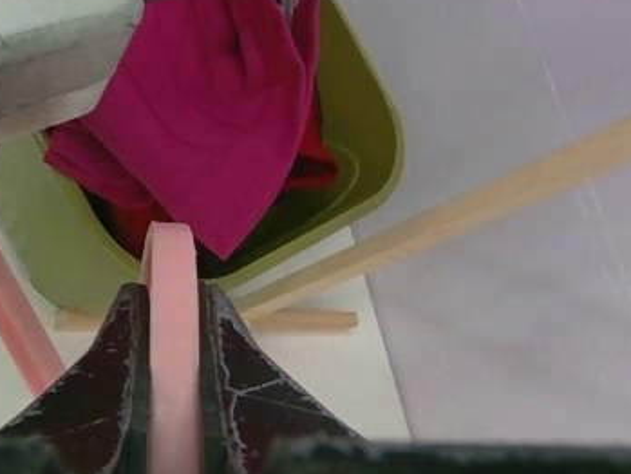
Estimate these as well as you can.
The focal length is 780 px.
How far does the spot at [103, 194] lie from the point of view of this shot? about 16.5 inches
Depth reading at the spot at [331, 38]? about 23.7 inches
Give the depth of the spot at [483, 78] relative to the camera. about 25.5 inches
